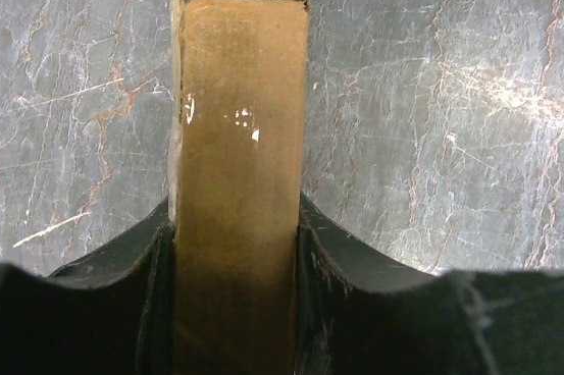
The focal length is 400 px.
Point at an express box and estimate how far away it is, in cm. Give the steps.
Location: (240, 153)
Edge pixels: (170, 189), (299, 192)
Apparent span = √((299 − 170)² + (192 − 189)²) = 129 px
Real span ≈ 3.2 cm
Distance = focal length × real span / apparent span = 400 × 3.2 / 129 = 9.9 cm
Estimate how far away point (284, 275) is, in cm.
9.9
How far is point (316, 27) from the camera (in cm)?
21.5
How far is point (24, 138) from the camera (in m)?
0.269
